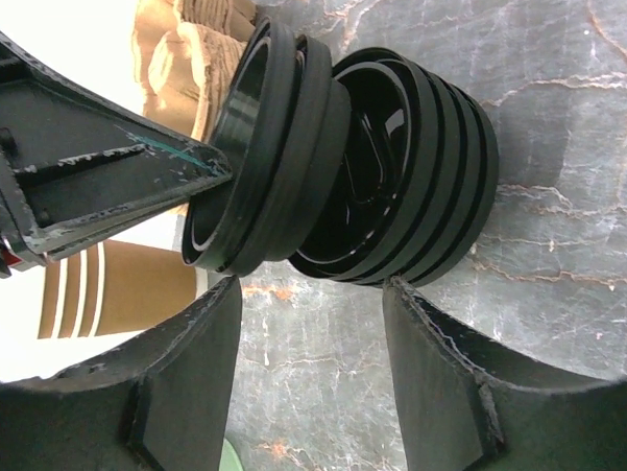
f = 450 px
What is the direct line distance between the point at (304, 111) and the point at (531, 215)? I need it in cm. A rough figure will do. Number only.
10
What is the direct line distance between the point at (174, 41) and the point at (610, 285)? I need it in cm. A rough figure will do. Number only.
28
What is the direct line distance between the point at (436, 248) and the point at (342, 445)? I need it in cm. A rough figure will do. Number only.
14
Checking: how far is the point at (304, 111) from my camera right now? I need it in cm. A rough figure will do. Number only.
13
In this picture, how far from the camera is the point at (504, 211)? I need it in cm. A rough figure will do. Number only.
17
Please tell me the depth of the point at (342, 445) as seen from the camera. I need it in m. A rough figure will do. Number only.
0.24
